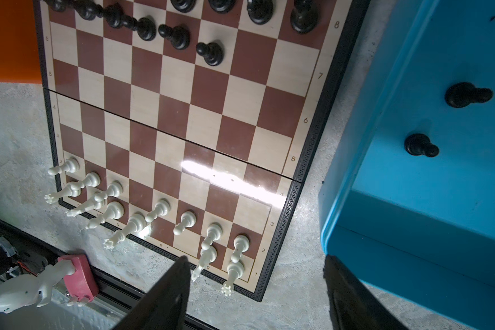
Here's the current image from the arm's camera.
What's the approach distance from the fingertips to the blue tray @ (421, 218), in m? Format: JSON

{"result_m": 0.058}

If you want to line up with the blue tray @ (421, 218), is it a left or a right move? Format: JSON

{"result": "right"}

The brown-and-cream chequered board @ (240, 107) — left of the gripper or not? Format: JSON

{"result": true}

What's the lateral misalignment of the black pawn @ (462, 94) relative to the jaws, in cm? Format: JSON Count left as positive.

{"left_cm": -13.7}

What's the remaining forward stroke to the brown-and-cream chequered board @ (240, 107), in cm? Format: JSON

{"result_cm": 9.7}

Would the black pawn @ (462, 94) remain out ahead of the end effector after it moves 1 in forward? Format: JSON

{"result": true}

